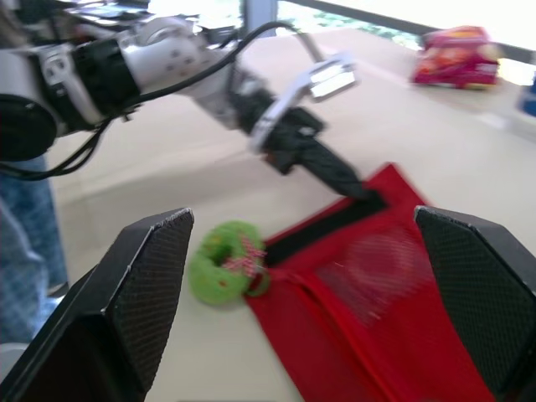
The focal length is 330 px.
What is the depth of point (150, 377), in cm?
6.8
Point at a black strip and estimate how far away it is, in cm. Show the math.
Location: (360, 209)
Endpoints: (264, 259), (382, 198)
Apparent size = √((382 - 264)² + (259 - 198)²) = 133 px
Physical size ≈ 12.3 cm
Depth = focal length · physical size / apparent size = 330 · 12.3 / 133 = 30.5 cm
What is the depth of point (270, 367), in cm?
20.8
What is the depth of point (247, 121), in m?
0.315
